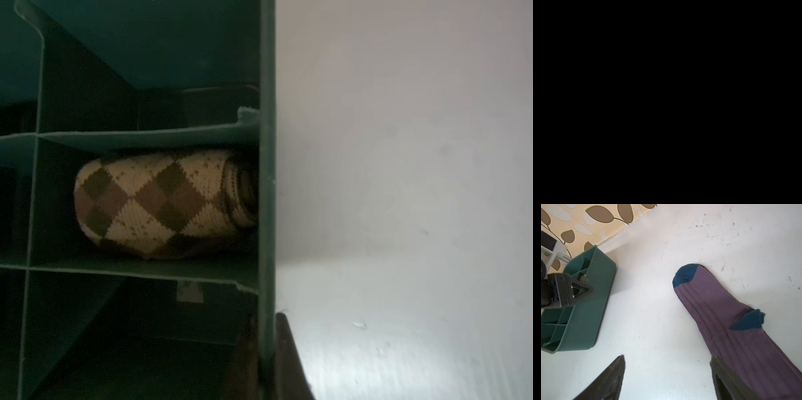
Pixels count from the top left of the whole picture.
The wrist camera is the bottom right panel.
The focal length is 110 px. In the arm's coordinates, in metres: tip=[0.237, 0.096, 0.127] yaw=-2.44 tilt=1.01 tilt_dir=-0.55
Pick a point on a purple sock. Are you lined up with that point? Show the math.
Purple sock: pixel (727, 314)
Where the gripper would land if lowered vertically: (697, 359)
Gap right in the picture ~ 0.062 m
Gap up in the picture ~ 0.064 m
Picture right, in the arm's axes = (cos(yaw), sin(yaw)) = (cos(-2.44), sin(-2.44)) = (-0.764, -0.645)
Picture up, in the arm's axes = (-sin(yaw), cos(yaw)) = (0.645, -0.764)
Move = gap right * picture right + gap up * picture up = 0.062 * (-0.764, -0.645) + 0.064 * (0.645, -0.764) = (-0.006, -0.089) m
Target = tip + move = (0.237, 0.096) + (-0.006, -0.089) = (0.231, 0.007) m
Length of the move = sqrt((-0.006)**2 + (-0.089)**2) = 0.089 m
Lined up (within 0.02 m)? 0.089 >= 0.02, so no
